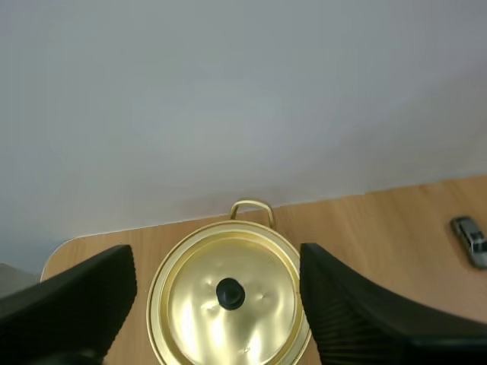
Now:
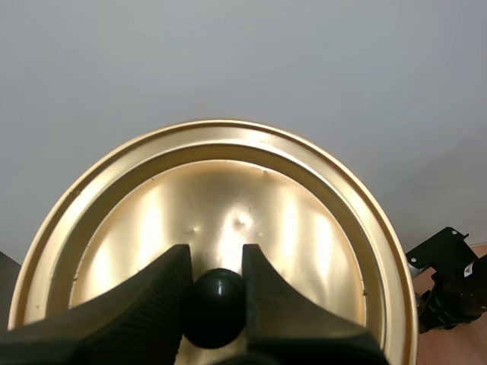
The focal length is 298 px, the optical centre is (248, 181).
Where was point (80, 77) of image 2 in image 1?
out of view
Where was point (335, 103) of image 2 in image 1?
out of view
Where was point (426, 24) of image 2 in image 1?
out of view
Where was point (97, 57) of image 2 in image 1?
out of view
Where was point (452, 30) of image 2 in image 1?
out of view
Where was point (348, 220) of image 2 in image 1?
moved
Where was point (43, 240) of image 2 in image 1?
moved
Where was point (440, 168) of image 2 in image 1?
out of view
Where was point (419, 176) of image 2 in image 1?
out of view
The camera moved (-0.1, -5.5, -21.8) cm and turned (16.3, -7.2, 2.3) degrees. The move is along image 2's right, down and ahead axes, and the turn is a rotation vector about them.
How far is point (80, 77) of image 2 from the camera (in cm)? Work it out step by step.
Same point in image 1: out of view, so can't triangulate
Depth by eye ≈ 31.4 cm
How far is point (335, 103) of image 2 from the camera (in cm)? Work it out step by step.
Same point in image 1: out of view, so can't triangulate
Depth by eye ≈ 36.0 cm
